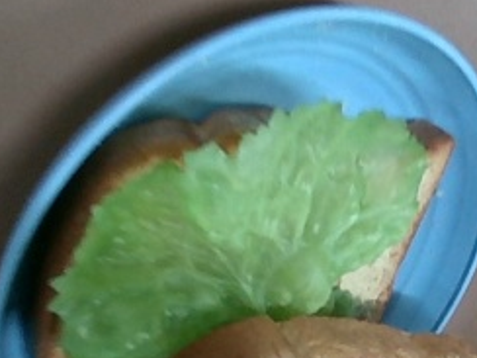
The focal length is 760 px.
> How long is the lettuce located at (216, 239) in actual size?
I'd guess 10.4 cm.
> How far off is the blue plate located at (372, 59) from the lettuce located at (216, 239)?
Estimated: 8.8 cm.
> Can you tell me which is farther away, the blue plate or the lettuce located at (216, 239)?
It would be the blue plate.
